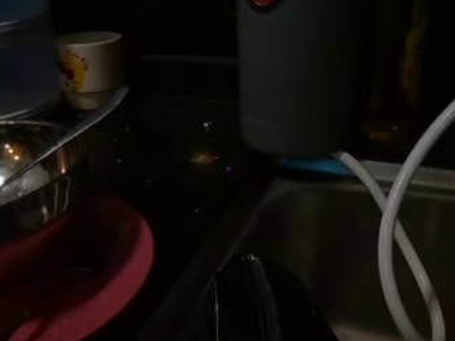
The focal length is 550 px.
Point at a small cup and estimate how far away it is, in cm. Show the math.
Position in the image: (89, 56)
Opposite edges: (60, 71), (121, 69)
Size in pixels = sqrt((121 - 60)^2 + (71 - 69)^2) = 61 px
True size: about 7.3 cm
Distance from the camera = focal length * true size / size in pixels = 550 * 7.3 / 61 = 65.8 cm
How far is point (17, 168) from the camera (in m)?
0.384
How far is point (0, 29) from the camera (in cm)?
58.0
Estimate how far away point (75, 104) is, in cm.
67.4
